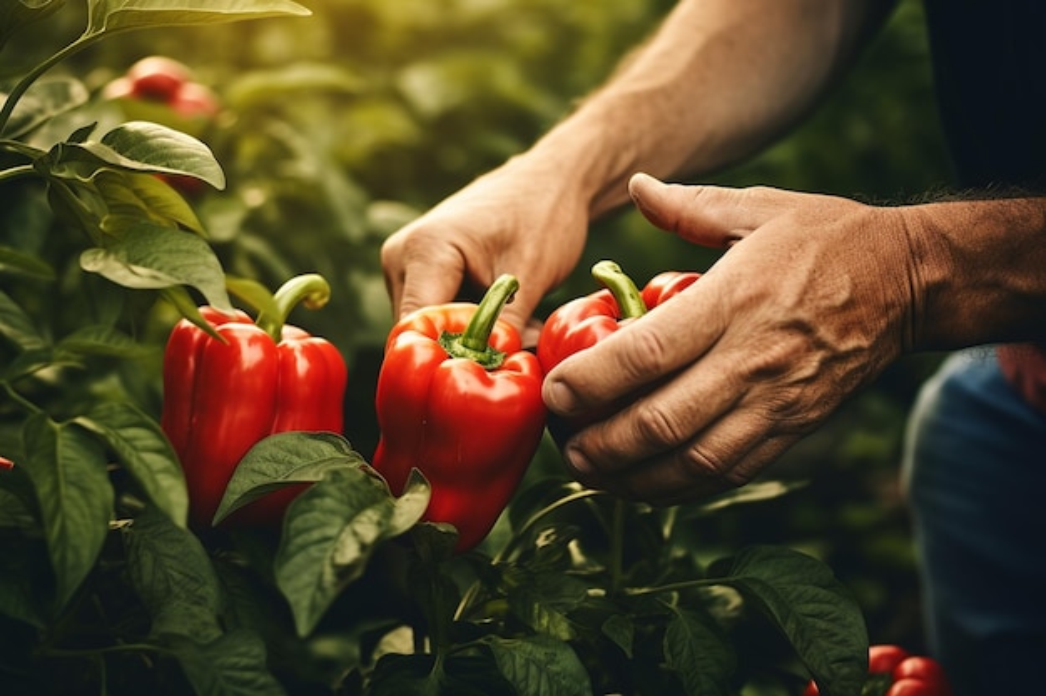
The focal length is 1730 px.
Query: How far away does the plant stem at <483, 326> sit from the point where this was shot? No need to be exact. Reply in plain English.
Result: The distance from the camera to the plant stem at <483, 326> is 89 cm.
Query: Determine the distance from the plant stem at <483, 326> to the green leaf at <69, 498>. No need to be exact. Reply in plain English.
Result: The direct distance between the plant stem at <483, 326> and the green leaf at <69, 498> works out to 25 cm.
Query: Find the depth of the green leaf at <69, 498>. No need to be exact. Reply in plain English.
Result: The green leaf at <69, 498> has a depth from the camera of 71 cm.
